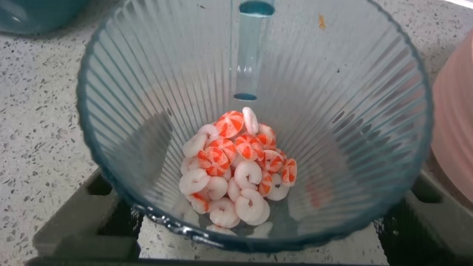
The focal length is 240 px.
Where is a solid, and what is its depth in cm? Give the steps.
Pixel: (236, 174)
Edge pixels: (234, 179), (260, 168)
Apparent size = √((260 − 234)² + (179 − 168)²) = 28 px
Actual size ≈ 1.4 cm
Depth = focal length × actual size ÷ apparent size = 240 × 1.4 ÷ 28 = 12.0 cm
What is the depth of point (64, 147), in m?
0.16
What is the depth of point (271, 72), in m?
0.14
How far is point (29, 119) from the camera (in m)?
0.17
